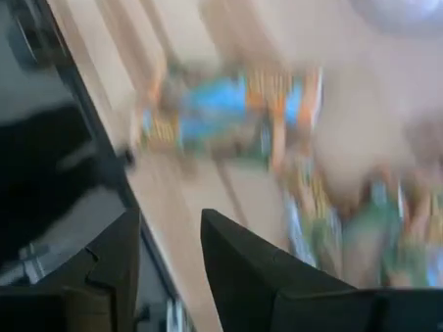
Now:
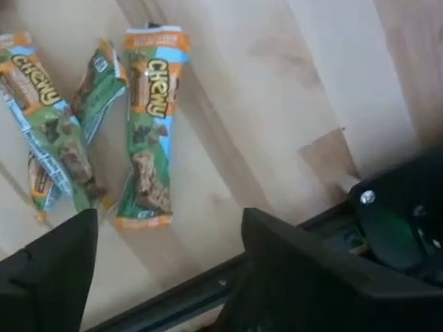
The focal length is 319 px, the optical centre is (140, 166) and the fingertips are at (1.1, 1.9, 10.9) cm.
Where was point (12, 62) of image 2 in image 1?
[302, 181]
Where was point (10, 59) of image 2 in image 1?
[300, 179]
